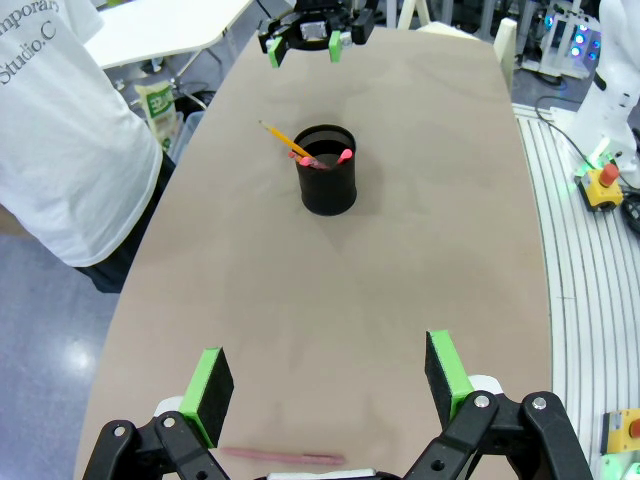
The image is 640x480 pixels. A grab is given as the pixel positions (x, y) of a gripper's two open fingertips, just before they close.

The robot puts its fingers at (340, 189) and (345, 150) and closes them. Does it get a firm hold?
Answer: Yes

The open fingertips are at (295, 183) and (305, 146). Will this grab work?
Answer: Yes

